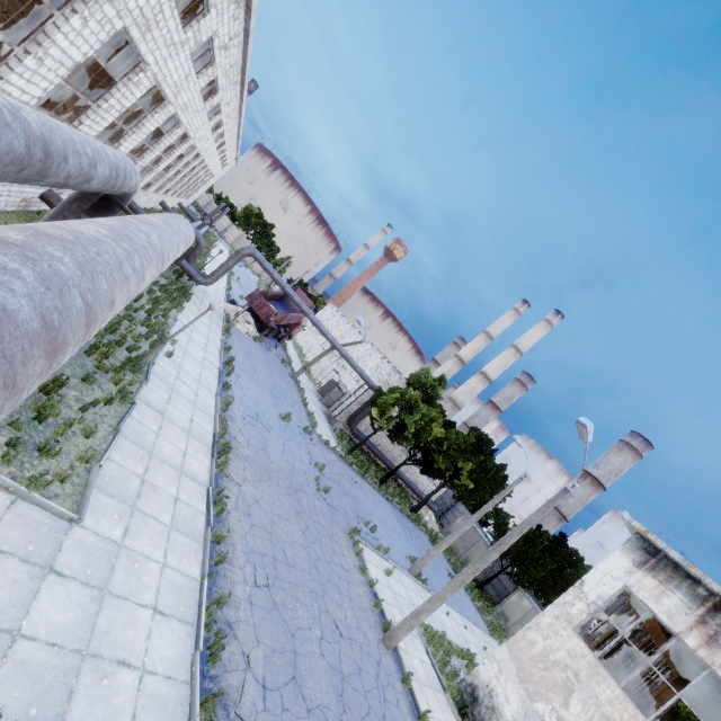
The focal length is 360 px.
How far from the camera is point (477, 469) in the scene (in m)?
32.7

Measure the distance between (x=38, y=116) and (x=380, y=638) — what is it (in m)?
15.9

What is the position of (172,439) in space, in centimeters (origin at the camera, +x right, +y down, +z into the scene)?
(-577, 244, 1109)

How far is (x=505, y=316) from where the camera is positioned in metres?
60.4

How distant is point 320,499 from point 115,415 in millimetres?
10586

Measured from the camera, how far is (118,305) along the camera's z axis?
199 cm

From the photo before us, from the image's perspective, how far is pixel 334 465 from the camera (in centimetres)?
2381

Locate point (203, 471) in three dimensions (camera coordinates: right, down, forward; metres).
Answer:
(-4.86, 3.43, 11.15)

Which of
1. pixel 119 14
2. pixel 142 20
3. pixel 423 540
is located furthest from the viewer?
pixel 423 540

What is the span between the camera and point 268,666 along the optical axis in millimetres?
8039

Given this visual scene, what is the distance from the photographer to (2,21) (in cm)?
751

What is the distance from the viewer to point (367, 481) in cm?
2859

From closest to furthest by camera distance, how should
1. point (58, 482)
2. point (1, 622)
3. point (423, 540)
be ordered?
point (1, 622) → point (58, 482) → point (423, 540)

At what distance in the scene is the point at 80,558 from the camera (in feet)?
20.8

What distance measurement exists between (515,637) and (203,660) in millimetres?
13064

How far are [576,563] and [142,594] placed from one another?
136 ft

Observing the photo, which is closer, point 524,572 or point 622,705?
point 622,705

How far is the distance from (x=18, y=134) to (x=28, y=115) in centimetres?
38

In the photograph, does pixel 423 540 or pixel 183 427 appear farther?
pixel 423 540

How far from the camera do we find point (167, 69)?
12430 mm

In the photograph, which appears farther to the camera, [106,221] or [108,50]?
[108,50]

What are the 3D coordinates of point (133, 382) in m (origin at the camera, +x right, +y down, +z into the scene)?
(-7.12, 0.69, 11.31)

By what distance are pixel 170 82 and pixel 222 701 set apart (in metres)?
18.7
